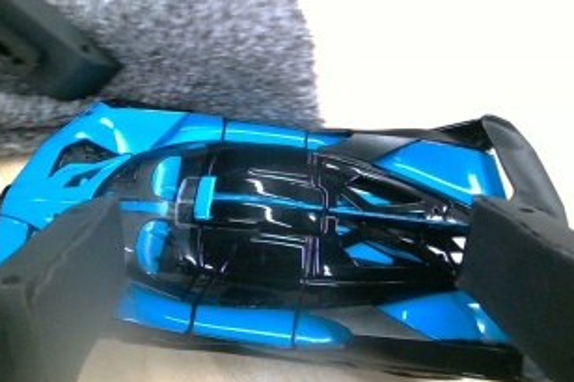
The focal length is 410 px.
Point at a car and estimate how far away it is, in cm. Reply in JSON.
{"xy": [297, 226], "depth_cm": 9.4}
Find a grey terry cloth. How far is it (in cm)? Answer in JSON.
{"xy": [204, 30], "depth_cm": 11.4}
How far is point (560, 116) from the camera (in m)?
0.155
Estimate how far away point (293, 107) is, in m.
0.125
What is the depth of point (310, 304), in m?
0.093
